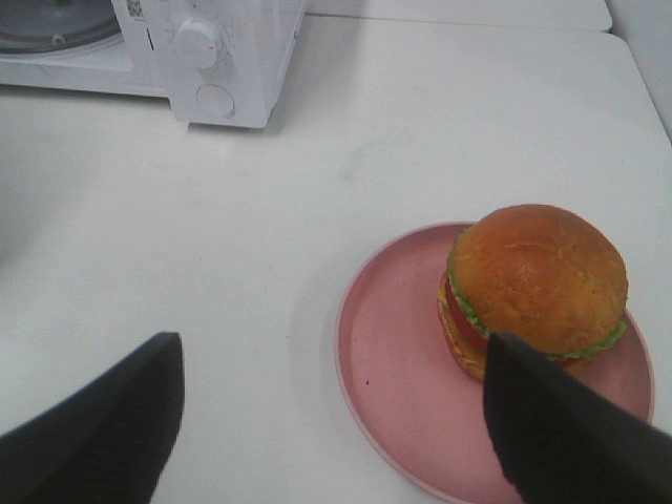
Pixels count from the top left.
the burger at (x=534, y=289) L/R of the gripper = Right
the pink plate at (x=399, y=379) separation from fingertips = 26.0 centimetres
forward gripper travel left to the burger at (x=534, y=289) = 15.2 centimetres
